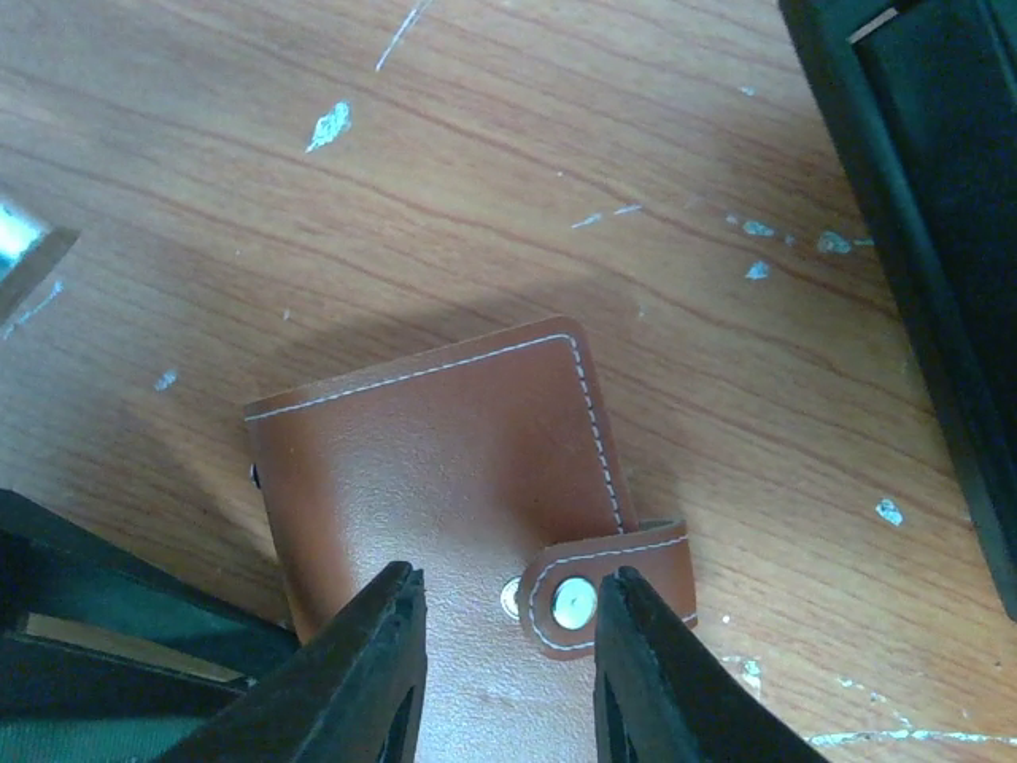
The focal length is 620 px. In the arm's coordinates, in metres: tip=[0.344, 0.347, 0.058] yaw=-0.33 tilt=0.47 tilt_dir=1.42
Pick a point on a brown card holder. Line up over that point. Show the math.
Brown card holder: pixel (461, 460)
Going straight down, the gripper lands at: (528, 549)
Offset right in the picture ≈ -0.014 m
Offset up in the picture ≈ 0.015 m
Picture right, in the arm's axes = (cos(yaw), sin(yaw)) = (cos(-0.33), sin(-0.33)) = (0.946, -0.324)
Picture up, in the arm's axes = (-sin(yaw), cos(yaw)) = (0.324, 0.946)
Move = offset right × picture right + offset up × picture up = -0.014 × (0.946, -0.324) + 0.015 × (0.324, 0.946) = (-0.008, 0.019) m
Goal = tip + move = (0.344, 0.347) + (-0.008, 0.019) = (0.336, 0.366) m
Distance to move = √((-0.008)² + 0.019²) = 0.021 m
Lined up to begin with (within 0.02 m)? 0.021 ≥ 0.02, so no
